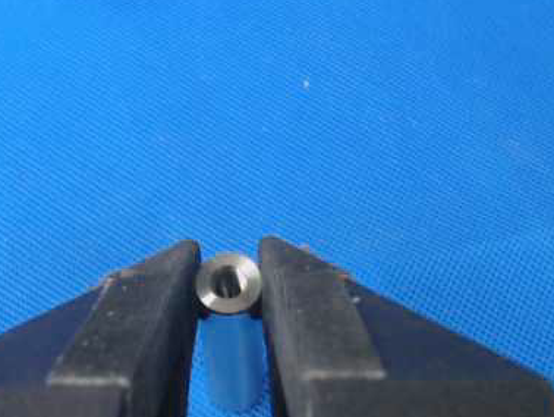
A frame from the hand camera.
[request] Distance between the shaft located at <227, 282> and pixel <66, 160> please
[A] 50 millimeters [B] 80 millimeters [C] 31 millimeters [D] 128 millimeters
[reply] B
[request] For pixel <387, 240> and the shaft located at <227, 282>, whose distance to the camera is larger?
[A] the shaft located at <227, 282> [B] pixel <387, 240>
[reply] B
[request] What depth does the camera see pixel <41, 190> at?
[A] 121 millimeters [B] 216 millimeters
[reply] B
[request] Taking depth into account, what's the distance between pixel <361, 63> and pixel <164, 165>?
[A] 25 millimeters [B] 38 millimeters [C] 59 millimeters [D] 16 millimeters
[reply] C
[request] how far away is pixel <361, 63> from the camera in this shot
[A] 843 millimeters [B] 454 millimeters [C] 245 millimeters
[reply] C
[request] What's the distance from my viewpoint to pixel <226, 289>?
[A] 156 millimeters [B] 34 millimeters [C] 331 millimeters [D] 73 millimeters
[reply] A
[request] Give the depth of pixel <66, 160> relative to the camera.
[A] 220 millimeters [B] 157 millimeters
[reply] A
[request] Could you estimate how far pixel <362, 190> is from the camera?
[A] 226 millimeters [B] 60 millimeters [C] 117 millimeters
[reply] A
